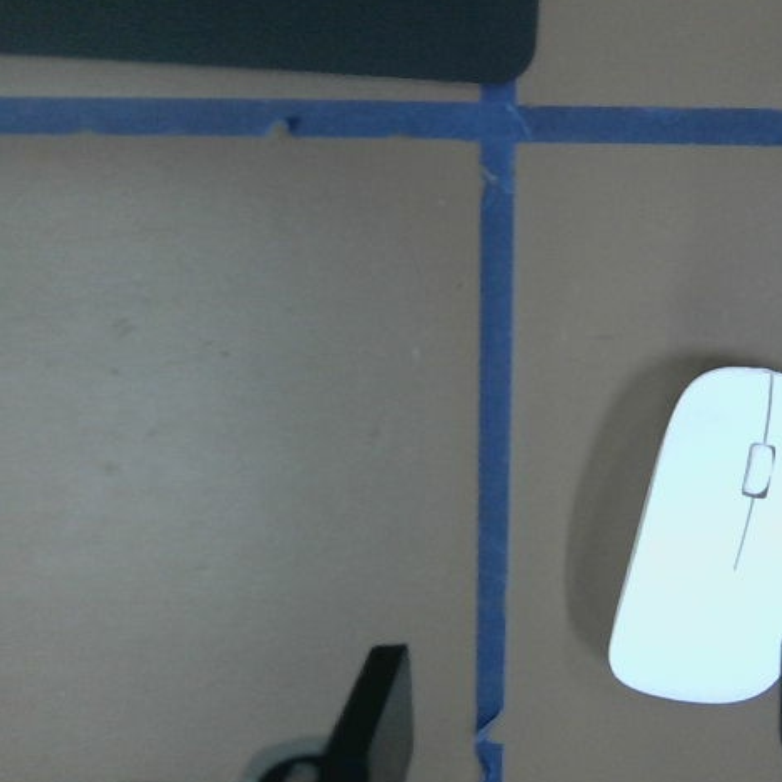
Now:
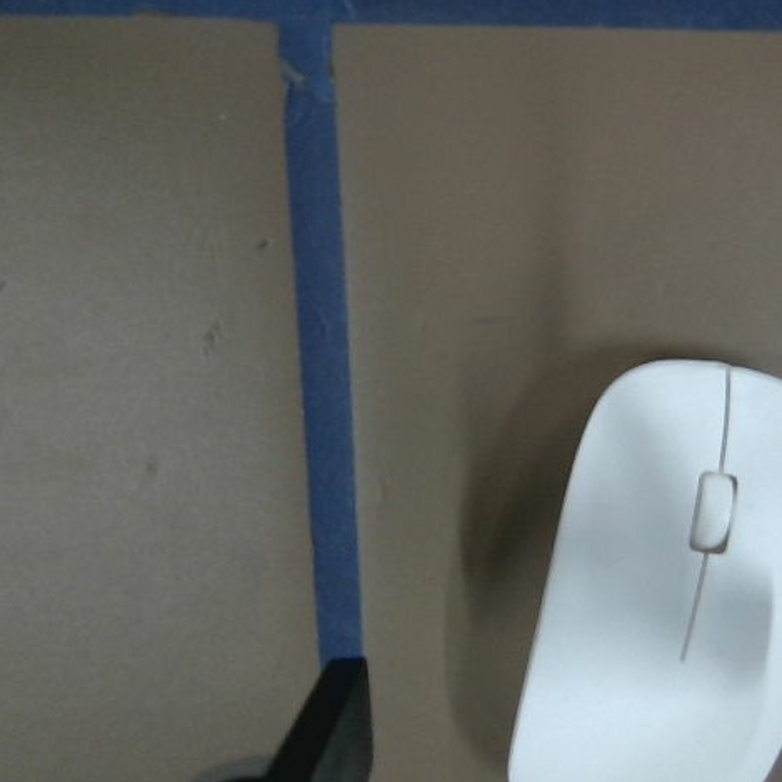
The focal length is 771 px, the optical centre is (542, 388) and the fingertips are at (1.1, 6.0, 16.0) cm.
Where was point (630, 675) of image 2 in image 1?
[699, 584]
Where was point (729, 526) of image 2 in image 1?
[769, 479]
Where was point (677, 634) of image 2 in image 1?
[731, 553]
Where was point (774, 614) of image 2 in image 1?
out of view
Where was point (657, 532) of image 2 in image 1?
[719, 483]
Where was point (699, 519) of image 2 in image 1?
[749, 474]
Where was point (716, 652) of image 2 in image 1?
[758, 567]
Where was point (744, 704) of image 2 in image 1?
[775, 608]
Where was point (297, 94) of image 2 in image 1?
[490, 188]
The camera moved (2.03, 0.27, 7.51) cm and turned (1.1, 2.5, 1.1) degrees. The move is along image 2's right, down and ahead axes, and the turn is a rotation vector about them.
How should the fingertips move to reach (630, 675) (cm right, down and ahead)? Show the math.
Same point in image 1: (699, 584)
Lens distortion: small
With the camera's turn undone = (699, 584) rotated by (-1.1, -2.5, -1.1) degrees = (669, 595)
Shift in y = 595 - 675 = -80 px
Pixels from centre = 595 - 388 = 207 px
Depth = (focal length · move down - pixels from centre · move ahead) / shift = (771 · 0.27 - 207 · 7.51) / (-80) = (208.17 - 1554.57) / (-80) = -1346.4 / (-80) = 16.8 cm
Right of the camera = (x - centre x) · depth / focal length = (630 - 542) · 16.8 / 771 = 1.9 cm
Down from the camera = (y - centre y) · depth / focal length = (675 - 388) · 16.8 / 771 = 6.3 cm
From the fingertips = (right, down, depth) - fingertips = (1.9, 6.3, 16.8) - (1.1, 6.0, 16.0) = (0.8, 0.3, 0.8) cm
Between the fingers? maybe
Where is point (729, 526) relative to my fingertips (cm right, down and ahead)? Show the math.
Same point in image 1: (769, 479)
Lens distortion: small
With the camera's turn undone = (769, 479) rotated by (-1.1, -2.5, -1.1) degrees = (735, 489)
Shift in y = 489 - 526 = -37 px
Pixels from centre = 489 - 388 = 101 px
Depth = (focal length · move down - pixels from centre · move ahead) / shift = (771 · 0.27 - 101 · 7.51) / (-37) = (208.17 - 758.51) / (-37) = -550.34 / (-37) = 14.9 cm
Right of the camera = (x - centre x) · depth / focal length = (729 - 542) · 14.9 / 771 = 3.6 cm
Down from the camera = (y - centre y) · depth / focal length = (526 - 388) · 14.9 / 771 = 2.7 cm
From the fingertips = (right, down, depth) - fingertips = (3.6, 2.7, 14.9) - (1.1, 6.0, 16.0) = (2.5, -3.3, -1.1) cm
Between the fingers? no
